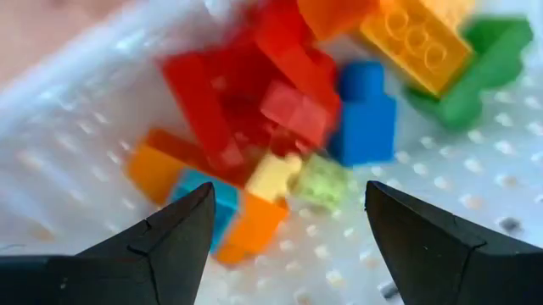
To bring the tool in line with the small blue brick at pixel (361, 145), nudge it right.
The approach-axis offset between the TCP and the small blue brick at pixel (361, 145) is 6 cm.
